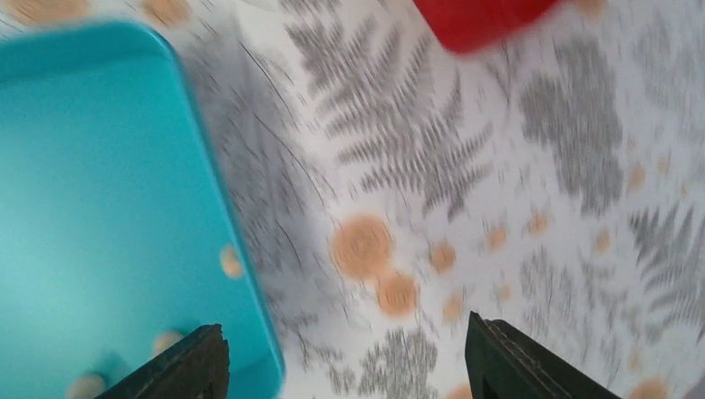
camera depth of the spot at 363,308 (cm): 25
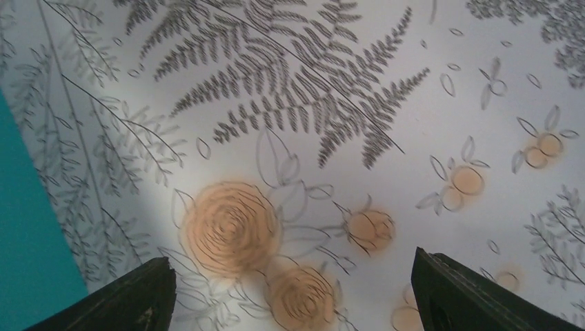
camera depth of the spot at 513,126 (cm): 12
